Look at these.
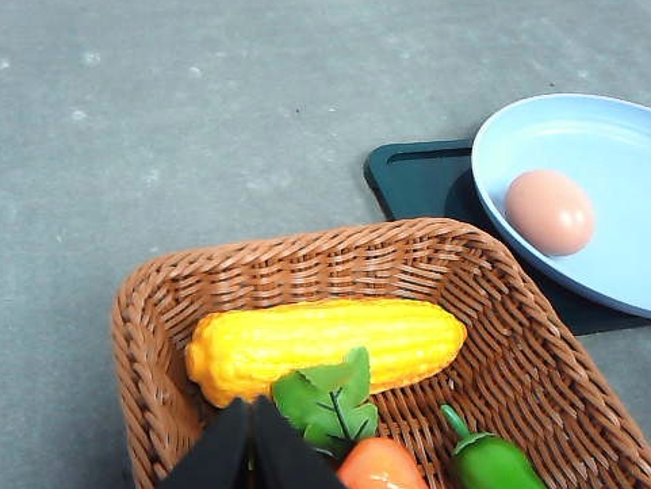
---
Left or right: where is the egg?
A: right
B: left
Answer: A
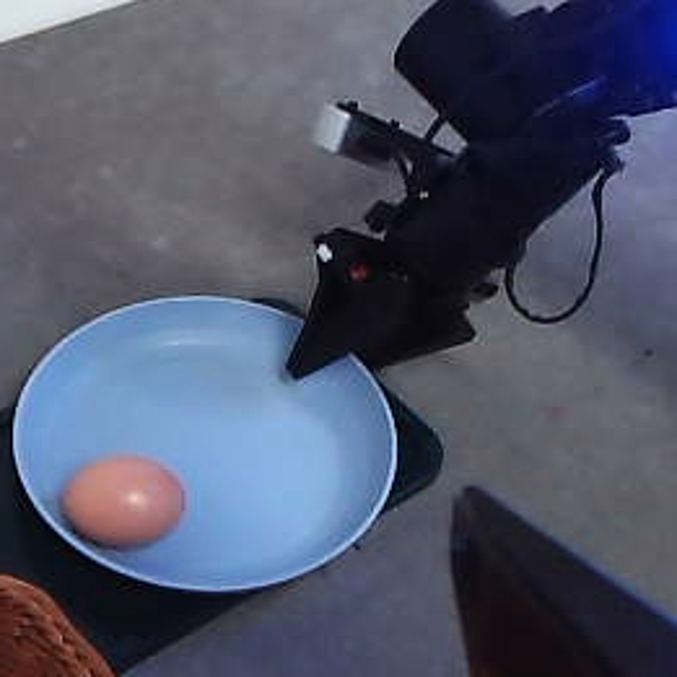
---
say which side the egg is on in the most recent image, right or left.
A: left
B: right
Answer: A
